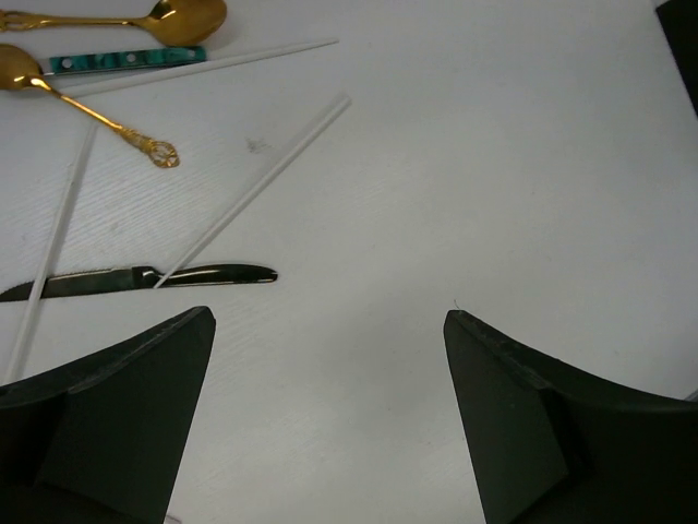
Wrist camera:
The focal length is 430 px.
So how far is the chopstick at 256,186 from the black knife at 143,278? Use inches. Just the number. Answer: 4.7
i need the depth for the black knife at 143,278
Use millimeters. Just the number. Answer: 347
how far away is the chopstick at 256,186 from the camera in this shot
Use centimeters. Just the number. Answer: 36.1
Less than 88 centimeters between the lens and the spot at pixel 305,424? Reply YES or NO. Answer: YES.
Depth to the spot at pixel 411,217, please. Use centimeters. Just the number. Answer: 39.9
